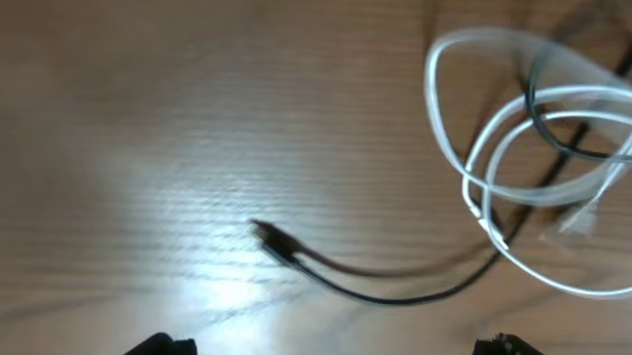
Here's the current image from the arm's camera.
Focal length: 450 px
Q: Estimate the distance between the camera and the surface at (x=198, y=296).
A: 253 mm.
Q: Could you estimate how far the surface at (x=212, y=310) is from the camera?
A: 258 mm.
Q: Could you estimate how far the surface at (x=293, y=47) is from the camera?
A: 212 mm.
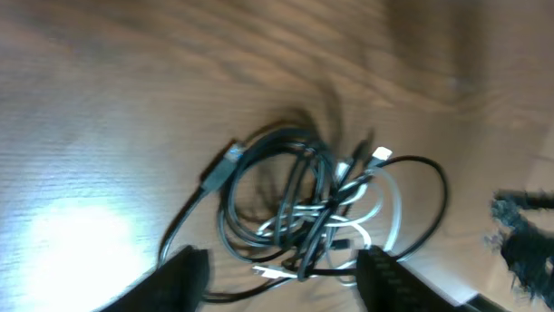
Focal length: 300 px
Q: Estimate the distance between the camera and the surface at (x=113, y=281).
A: 204 mm.
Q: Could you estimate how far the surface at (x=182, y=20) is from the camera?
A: 179 mm.
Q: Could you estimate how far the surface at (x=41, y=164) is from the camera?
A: 162 mm.
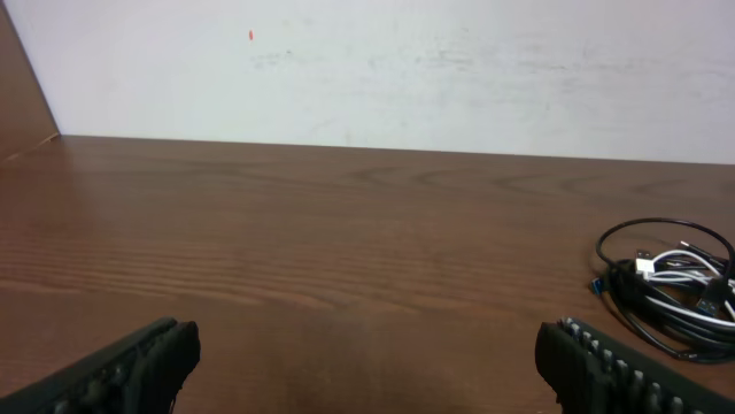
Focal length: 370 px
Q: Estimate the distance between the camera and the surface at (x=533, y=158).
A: 603 mm.
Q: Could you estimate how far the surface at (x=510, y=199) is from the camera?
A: 485 mm.
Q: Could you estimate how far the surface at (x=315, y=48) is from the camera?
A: 543 mm.
